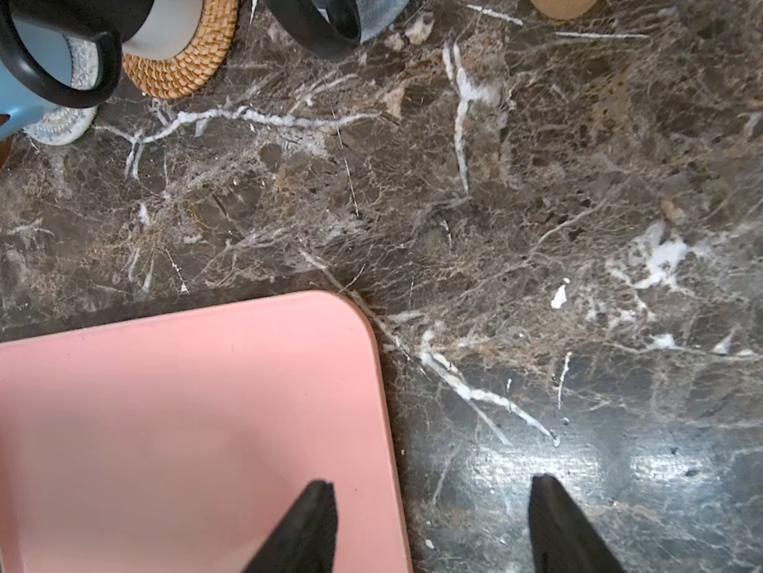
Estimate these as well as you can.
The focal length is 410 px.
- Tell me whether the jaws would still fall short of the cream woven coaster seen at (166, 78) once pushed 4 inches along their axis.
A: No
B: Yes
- B
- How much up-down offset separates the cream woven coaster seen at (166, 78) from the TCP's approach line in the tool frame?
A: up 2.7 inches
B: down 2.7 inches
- A
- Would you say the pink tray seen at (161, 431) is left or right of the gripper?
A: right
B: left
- B
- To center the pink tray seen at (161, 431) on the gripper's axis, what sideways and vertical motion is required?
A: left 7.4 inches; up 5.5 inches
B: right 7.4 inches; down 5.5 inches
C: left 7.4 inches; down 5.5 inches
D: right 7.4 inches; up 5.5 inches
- C
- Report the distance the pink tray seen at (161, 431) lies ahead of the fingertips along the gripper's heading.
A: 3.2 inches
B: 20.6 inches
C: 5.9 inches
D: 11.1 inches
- C
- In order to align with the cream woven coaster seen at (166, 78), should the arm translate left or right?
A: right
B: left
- B
